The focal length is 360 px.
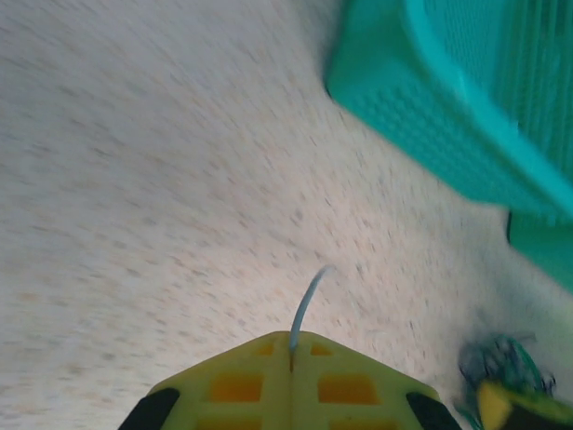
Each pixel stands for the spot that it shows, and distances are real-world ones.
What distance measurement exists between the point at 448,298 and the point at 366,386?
28.3 cm

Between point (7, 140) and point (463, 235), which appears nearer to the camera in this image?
point (7, 140)

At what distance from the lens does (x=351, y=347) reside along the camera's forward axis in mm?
252

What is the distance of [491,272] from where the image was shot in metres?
0.359

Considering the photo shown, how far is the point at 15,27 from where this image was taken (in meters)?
0.165

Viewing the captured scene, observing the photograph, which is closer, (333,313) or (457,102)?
(457,102)

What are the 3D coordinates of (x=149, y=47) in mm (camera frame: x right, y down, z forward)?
(-75, -91, 198)

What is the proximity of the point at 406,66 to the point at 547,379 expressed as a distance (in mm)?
408

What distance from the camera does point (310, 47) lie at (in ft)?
0.854

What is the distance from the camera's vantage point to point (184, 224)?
198 millimetres

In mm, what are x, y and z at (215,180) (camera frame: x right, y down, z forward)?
(-41, -20, 211)

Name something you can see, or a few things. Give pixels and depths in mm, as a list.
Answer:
- table [128,181]: 185 mm

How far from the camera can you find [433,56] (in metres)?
0.160

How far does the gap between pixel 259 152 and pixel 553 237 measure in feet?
0.958

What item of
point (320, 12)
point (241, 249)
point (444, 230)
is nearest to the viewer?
point (241, 249)

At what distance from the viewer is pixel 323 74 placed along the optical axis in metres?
0.264

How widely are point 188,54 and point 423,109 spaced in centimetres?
14.2

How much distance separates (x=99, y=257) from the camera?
0.571 feet
